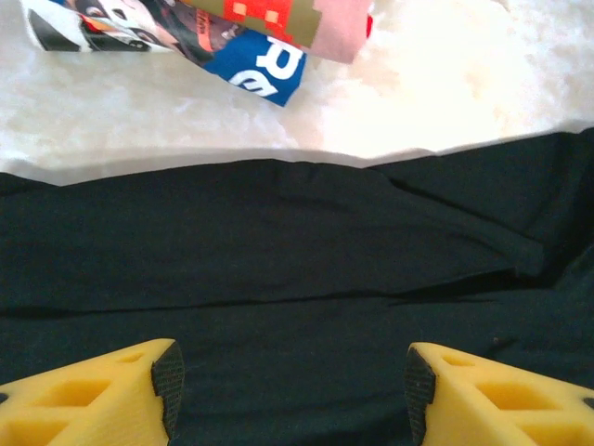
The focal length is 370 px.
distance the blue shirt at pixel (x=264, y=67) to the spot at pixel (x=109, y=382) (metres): 0.241
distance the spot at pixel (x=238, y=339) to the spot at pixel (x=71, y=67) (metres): 0.241
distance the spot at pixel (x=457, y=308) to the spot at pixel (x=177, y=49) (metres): 0.286
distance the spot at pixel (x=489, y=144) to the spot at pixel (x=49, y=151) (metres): 0.366
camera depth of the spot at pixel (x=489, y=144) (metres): 0.334
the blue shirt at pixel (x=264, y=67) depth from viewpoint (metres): 0.262
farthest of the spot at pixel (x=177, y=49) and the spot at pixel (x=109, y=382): spot at pixel (x=177, y=49)
